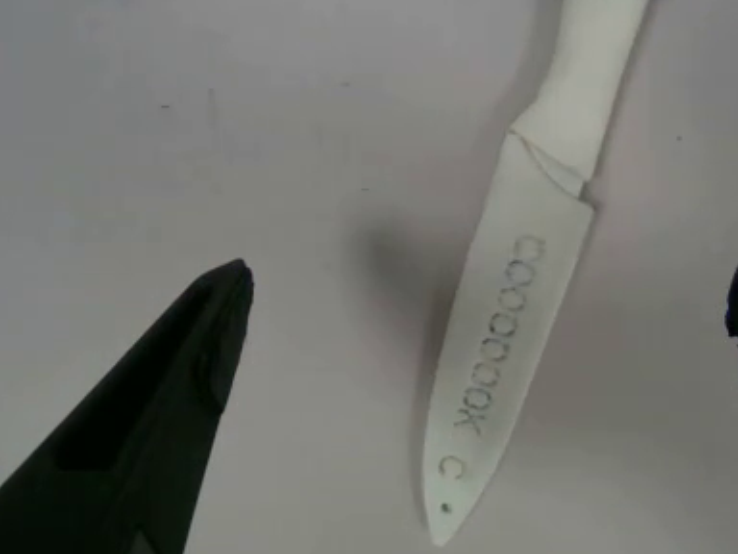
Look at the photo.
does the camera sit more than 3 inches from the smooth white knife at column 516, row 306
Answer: yes
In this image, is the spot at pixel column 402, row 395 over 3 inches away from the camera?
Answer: yes
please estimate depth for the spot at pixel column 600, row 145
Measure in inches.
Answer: Roughly 6 inches from the viewpoint.
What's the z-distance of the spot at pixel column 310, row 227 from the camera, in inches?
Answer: 7 inches from the camera.
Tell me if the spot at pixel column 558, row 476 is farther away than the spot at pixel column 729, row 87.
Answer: yes
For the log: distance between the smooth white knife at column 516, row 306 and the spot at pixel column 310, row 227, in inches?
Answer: The distance is about 2 inches.
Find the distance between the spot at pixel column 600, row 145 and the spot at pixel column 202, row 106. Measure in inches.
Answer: My estimate is 4 inches.
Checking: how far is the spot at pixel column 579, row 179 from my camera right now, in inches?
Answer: Roughly 6 inches from the viewpoint.
